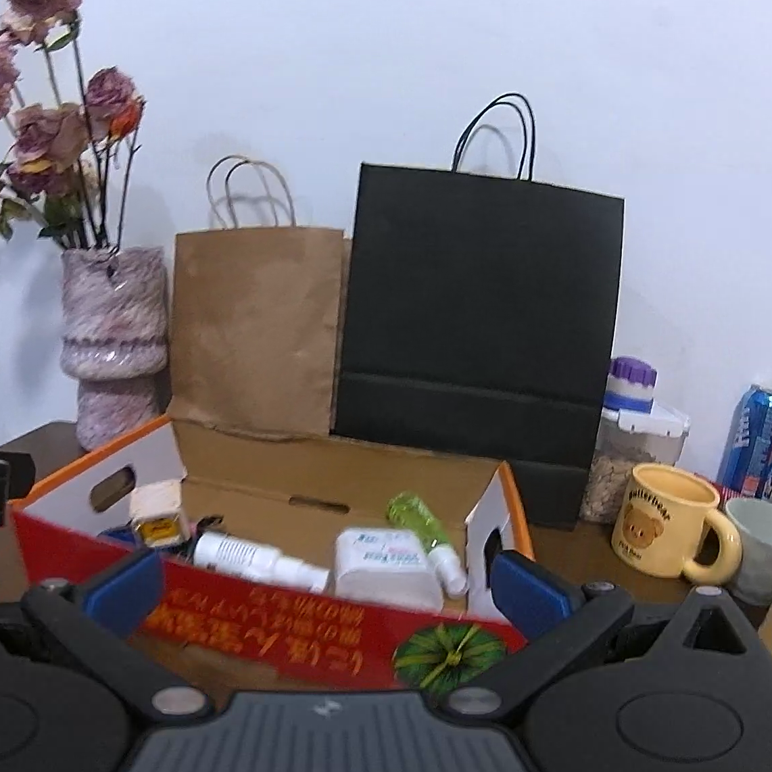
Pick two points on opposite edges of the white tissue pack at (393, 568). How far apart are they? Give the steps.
Actual size ≈ 6.7 cm
Opposite edges: (334, 563), (435, 572)
Apparent size = √((435 - 334)² + (572 - 563)²) = 101 px
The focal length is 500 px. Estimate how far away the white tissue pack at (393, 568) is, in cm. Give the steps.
Distance = focal length · actual size / apparent size = 500 · 6.7 / 101 = 33.2 cm
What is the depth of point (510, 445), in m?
0.462
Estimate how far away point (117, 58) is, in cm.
51.6
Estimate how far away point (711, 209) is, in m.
0.434
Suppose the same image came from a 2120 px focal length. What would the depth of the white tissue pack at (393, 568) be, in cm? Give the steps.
Distance = focal length · actual size / apparent size = 2120 · 6.7 / 101 = 140.6 cm
